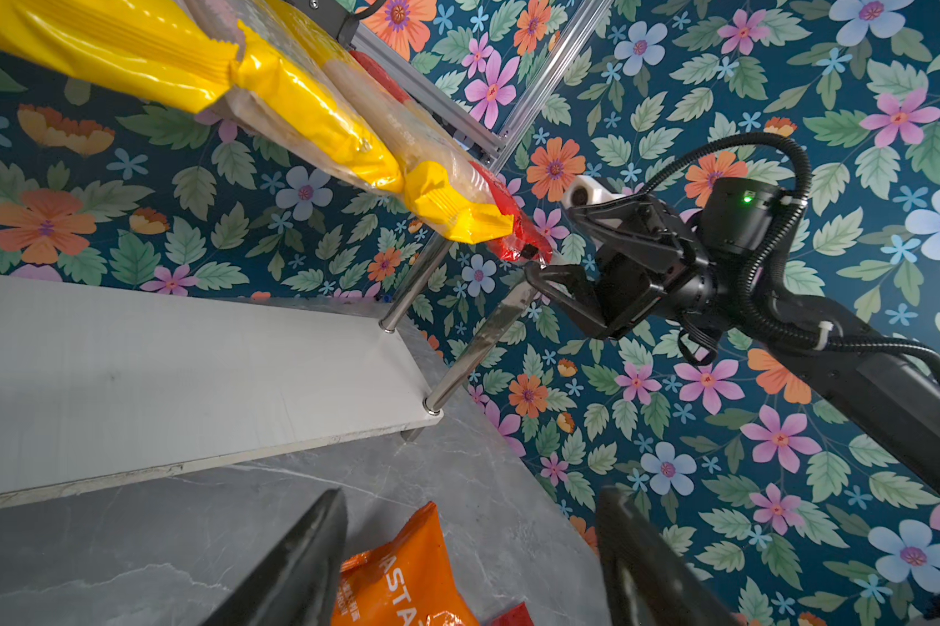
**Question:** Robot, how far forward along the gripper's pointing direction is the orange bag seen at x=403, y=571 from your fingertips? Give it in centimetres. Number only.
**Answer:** 14.3

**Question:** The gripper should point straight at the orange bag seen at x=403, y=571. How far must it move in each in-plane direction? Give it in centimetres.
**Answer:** left: 7.2, down: 29.2

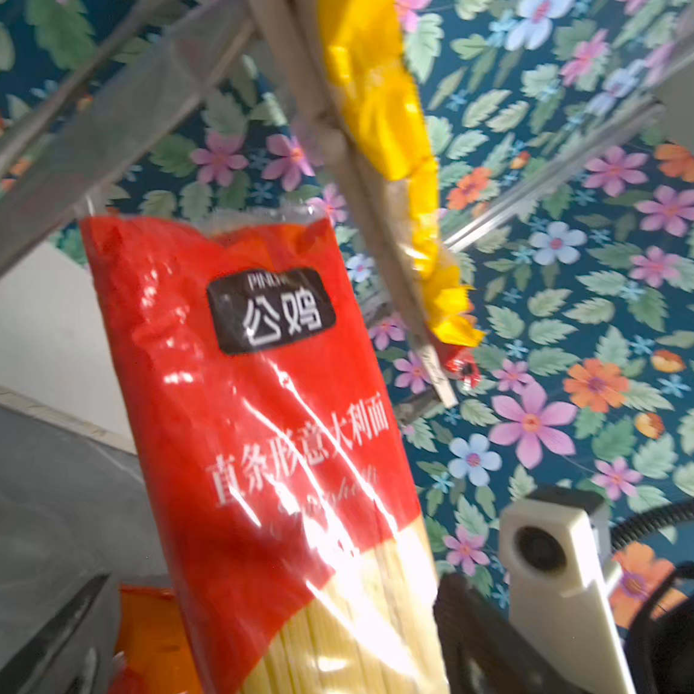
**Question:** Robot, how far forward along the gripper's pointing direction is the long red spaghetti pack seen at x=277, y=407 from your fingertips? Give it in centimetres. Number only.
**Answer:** 5.8

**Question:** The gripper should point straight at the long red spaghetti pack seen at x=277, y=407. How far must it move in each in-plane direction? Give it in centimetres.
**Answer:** left: 0.3, up: 1.1

